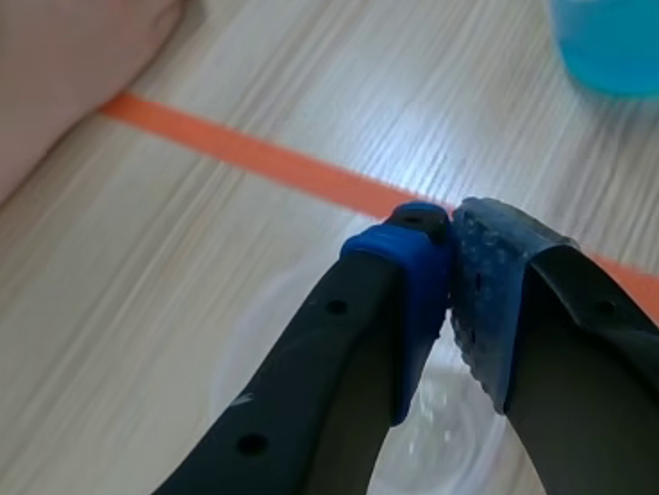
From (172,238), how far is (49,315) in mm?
77

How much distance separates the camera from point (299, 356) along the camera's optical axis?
84 millimetres

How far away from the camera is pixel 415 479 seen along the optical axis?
0.28m

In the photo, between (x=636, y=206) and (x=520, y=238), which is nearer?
(x=520, y=238)

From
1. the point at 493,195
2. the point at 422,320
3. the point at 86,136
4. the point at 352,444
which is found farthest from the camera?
the point at 86,136

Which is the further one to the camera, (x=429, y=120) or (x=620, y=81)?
(x=429, y=120)

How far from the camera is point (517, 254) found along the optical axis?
0.337 ft

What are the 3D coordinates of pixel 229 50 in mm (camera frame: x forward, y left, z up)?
(443, 63, 124)

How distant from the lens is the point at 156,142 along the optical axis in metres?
0.43

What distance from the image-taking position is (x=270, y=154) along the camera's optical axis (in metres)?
0.39

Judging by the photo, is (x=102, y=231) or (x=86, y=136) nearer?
(x=102, y=231)

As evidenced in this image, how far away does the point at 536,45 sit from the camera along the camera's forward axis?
1.182 ft

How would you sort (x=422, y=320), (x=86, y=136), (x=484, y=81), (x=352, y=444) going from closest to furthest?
(x=352, y=444)
(x=422, y=320)
(x=484, y=81)
(x=86, y=136)

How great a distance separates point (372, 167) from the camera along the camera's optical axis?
36.1cm

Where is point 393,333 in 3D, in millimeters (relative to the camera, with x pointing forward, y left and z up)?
(103, -9, -12)

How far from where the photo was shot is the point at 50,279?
1.324 feet

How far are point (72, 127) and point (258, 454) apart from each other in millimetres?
424

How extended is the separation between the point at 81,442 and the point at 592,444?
0.31 metres

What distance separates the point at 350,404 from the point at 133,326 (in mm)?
301

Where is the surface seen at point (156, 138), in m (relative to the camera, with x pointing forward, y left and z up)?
(0.428, 0.103, 0.066)

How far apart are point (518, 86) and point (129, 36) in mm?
244

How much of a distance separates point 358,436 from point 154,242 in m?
0.32

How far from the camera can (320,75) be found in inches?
15.96
